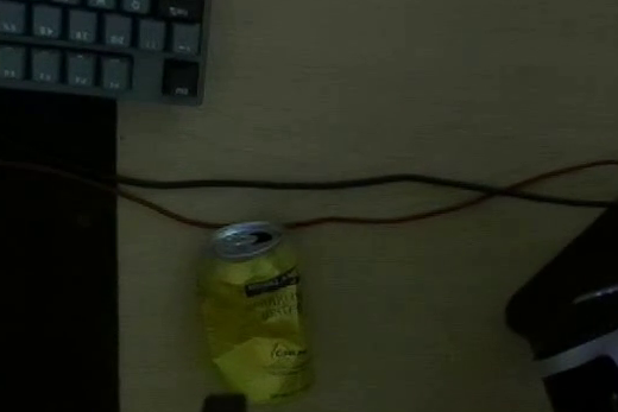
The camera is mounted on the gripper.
Tell me the width of the can in the real world. (in cm) Approximately 7.0 centimeters.
How much does the can measure along its longest side? (in cm) My estimate is 12.3 centimeters.
what is distance of the can to the camera
(in cm) Its depth is about 56.2 centimeters.
